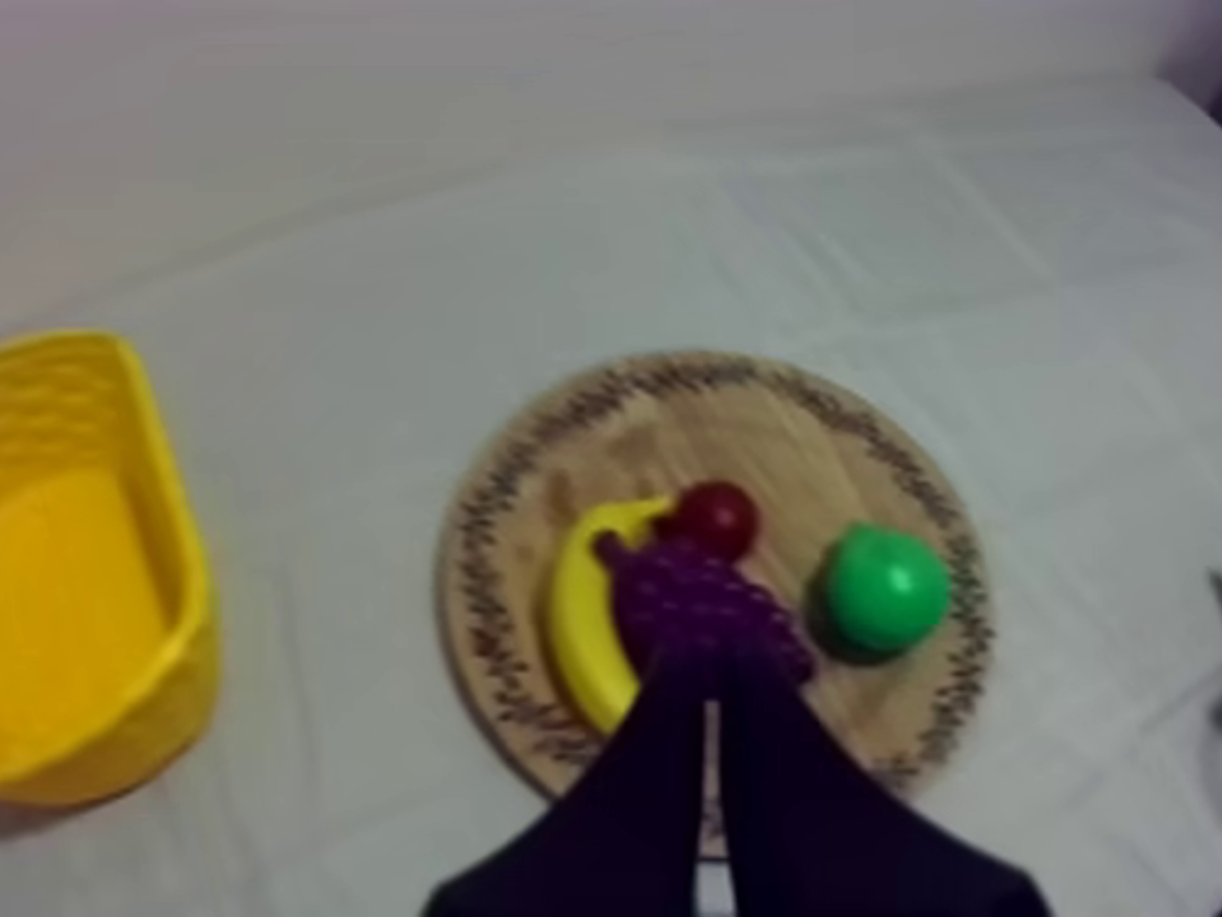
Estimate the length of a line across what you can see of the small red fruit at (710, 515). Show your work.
Actual span: about 4.5 cm
Edge pixels: (679, 504), (754, 532)
Apparent span = sqrt((754 - 679)^2 + (532 - 504)^2) = 80 px
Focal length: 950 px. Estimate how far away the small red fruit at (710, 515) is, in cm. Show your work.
Depth = focal length * actual span / apparent span = 950 * 4.5 / 80 = 53.4 cm
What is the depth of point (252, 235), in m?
0.623
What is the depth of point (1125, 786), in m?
0.526
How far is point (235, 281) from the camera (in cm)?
60.5
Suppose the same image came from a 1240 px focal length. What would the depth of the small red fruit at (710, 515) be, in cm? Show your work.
Depth = focal length * actual span / apparent span = 1240 * 4.5 / 80 = 69.8 cm
